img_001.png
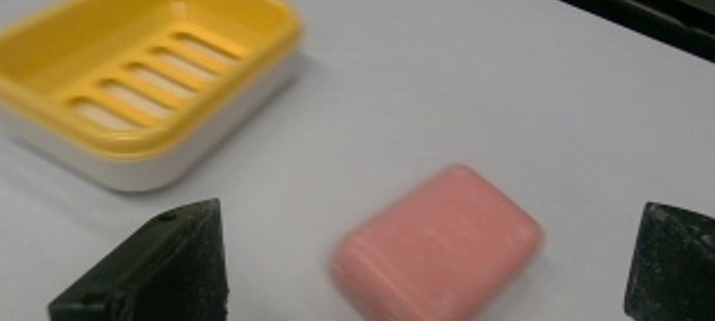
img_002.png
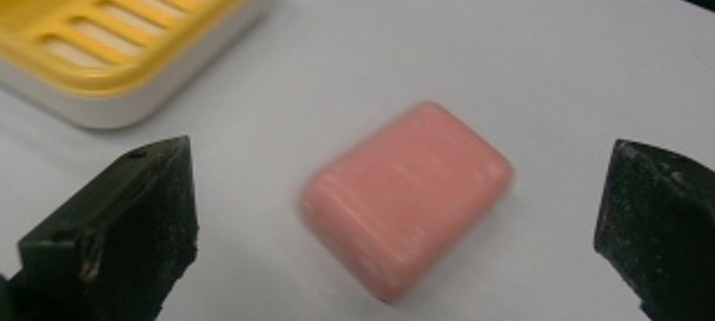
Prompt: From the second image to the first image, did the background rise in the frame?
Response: no

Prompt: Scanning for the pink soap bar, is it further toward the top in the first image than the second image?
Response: no

